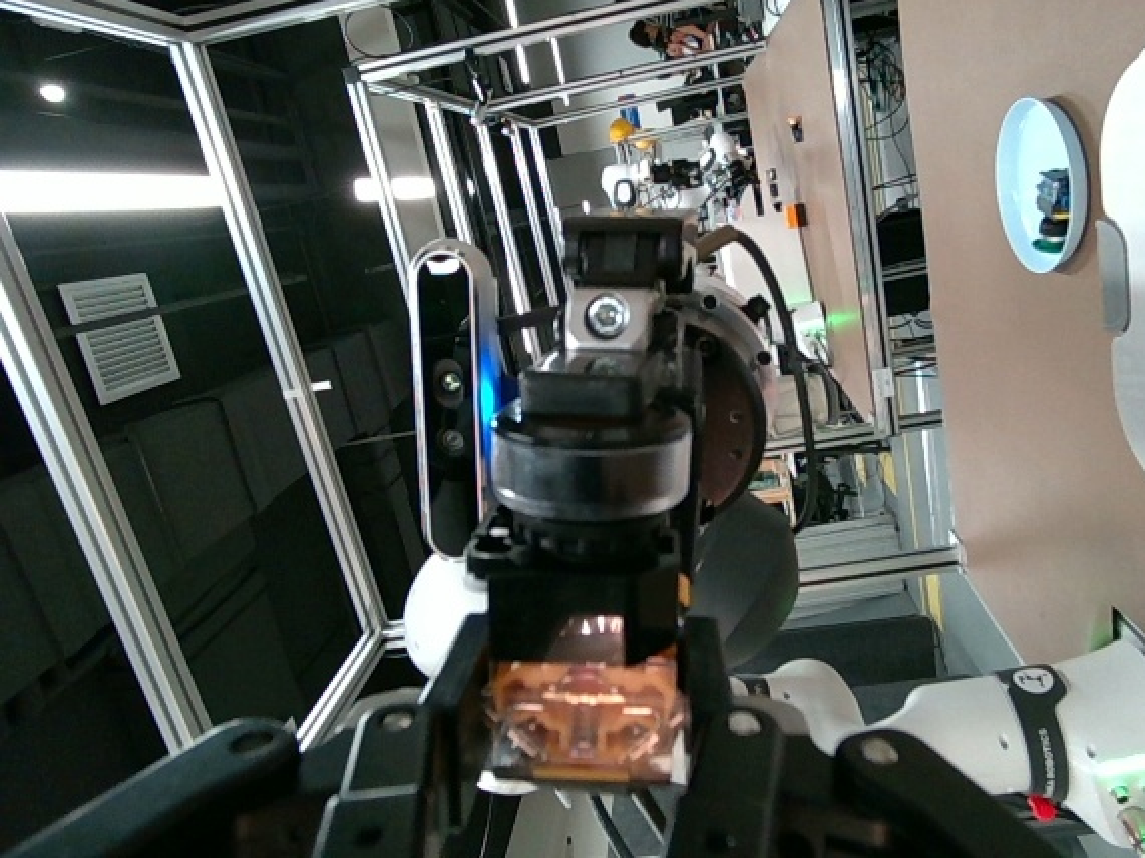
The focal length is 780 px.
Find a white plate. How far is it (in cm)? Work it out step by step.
Location: (1035, 137)
Endpoints: (1041, 101), (1041, 271)
Apparent size = 271 - 101 = 170 px
Real size ~ 17.9 cm
Depth = focal length * real size / apparent size = 780 * 17.9 / 170 = 82.1 cm
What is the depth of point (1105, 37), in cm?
66.5
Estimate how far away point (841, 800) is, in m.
0.11
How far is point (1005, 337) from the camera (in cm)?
103.6
